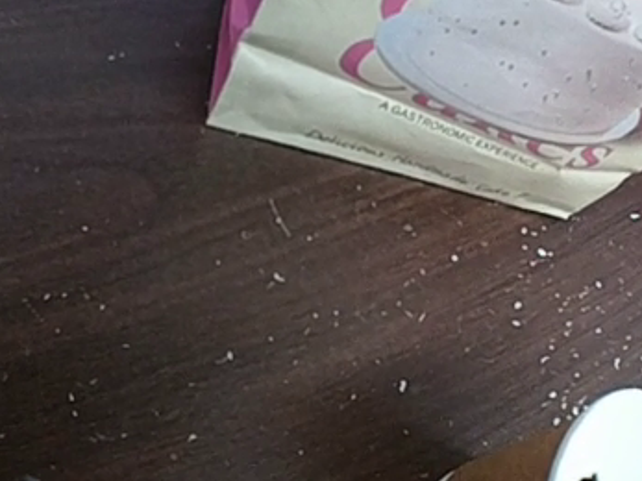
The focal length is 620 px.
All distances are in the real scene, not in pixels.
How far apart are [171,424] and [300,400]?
0.052m

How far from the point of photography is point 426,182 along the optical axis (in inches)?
12.18

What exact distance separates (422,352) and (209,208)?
110 millimetres

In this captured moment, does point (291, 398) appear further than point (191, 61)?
No

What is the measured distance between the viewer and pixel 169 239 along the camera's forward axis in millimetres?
241

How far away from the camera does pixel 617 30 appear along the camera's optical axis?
190 mm

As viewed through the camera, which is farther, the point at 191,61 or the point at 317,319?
the point at 191,61

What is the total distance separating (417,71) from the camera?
223 millimetres

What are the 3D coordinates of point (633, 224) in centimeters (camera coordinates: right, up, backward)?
(20.4, 0.8, -37.2)

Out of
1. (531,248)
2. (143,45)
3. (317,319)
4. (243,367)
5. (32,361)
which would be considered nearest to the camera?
(32,361)

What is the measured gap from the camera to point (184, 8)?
0.294 meters

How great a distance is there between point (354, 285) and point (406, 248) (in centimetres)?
3.6

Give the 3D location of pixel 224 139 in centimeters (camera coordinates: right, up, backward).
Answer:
(-4.3, 4.5, -27.1)

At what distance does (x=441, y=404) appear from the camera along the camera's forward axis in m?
0.260

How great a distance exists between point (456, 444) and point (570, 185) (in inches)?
5.43

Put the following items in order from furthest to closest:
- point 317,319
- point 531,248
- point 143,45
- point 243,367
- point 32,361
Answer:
point 531,248
point 143,45
point 317,319
point 243,367
point 32,361

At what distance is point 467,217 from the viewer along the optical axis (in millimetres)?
311

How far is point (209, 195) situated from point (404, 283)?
94 mm

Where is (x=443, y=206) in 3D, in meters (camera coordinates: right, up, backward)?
(0.061, 0.017, -0.307)

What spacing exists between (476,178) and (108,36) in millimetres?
189

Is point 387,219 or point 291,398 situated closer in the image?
point 291,398

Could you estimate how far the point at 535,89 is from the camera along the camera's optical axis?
224 mm

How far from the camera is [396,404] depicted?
25.1 centimetres
